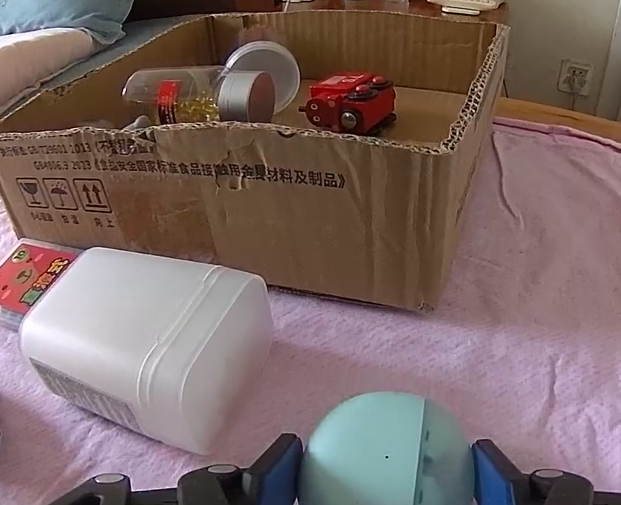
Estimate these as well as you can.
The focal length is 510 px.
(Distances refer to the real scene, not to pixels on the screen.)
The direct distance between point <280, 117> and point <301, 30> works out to 0.102 m.
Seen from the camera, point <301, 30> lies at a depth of 0.396 m.
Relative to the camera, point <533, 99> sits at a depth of 1.209 m.
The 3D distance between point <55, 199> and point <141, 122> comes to 0.058 m.
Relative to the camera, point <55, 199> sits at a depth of 0.243 m.
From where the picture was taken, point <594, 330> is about 0.195 m away.
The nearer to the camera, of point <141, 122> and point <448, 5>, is point <141, 122>.
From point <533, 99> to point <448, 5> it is 0.422 m.
